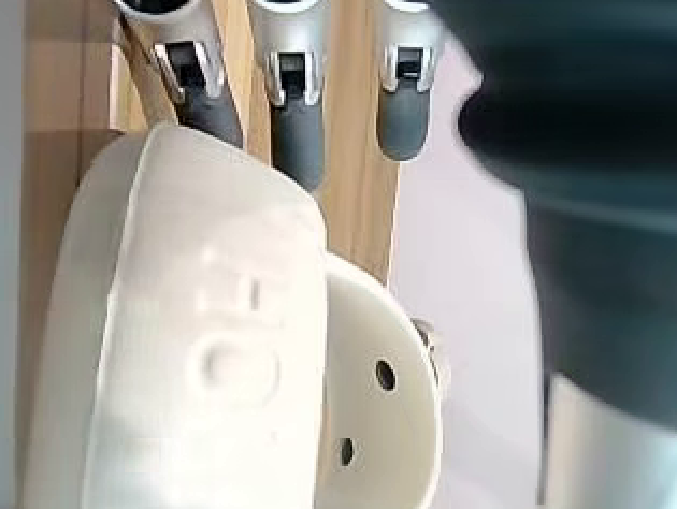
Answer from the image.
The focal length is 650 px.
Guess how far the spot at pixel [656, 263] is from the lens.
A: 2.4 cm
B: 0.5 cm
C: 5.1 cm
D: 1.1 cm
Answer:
C
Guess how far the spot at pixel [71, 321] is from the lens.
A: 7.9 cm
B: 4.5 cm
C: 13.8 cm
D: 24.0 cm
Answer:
A
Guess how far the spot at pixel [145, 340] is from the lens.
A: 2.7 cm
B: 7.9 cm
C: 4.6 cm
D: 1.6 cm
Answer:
B
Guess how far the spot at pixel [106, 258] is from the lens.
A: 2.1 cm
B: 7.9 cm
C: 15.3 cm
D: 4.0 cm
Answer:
B
